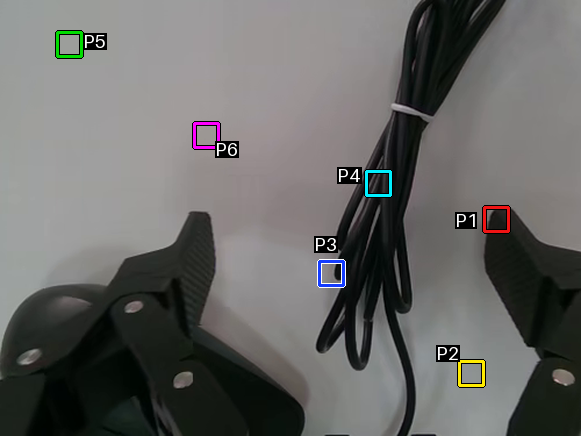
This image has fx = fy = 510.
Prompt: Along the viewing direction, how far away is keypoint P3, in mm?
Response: 177 mm.

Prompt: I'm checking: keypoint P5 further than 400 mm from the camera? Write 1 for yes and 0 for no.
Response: 0

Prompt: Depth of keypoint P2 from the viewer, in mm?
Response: 169 mm.

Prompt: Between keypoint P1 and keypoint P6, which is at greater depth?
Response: Keypoint P6.

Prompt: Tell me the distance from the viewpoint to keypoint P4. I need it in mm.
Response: 160 mm.

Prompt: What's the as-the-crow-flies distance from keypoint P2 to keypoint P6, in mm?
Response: 123 mm.

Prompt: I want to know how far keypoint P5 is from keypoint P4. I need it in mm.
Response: 127 mm.

